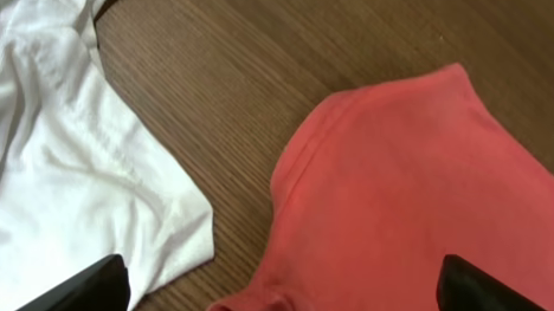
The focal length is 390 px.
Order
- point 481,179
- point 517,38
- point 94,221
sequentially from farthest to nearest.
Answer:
point 517,38 > point 481,179 > point 94,221

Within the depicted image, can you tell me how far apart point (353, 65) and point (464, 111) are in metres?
0.08

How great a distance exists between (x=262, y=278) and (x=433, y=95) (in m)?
0.15

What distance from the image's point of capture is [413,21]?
0.819 feet

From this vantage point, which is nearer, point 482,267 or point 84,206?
point 84,206

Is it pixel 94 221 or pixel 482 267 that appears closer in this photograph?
pixel 94 221

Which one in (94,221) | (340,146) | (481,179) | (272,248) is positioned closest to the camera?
(94,221)

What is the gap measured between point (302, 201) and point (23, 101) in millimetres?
124

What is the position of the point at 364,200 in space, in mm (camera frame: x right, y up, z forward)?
(45, -23, 199)

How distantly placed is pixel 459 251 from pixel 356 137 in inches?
3.33

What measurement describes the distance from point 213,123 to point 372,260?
10.3cm

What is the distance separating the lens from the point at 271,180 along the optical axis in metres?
0.18

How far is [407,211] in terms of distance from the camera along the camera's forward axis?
20.6 centimetres

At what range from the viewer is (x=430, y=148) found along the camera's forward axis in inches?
8.79

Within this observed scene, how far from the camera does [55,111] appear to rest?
15.6 cm

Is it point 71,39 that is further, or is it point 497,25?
point 497,25

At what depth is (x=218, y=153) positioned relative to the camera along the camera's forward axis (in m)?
0.18

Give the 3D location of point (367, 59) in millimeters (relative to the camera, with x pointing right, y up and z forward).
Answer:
(54, 58, 227)

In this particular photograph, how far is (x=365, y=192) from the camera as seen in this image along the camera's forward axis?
0.20 m

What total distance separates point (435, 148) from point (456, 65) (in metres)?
0.06

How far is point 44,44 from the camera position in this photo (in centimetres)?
15.2

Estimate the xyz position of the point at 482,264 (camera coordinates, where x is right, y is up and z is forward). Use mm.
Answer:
(114, -61, 212)

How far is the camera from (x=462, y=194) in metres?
0.22
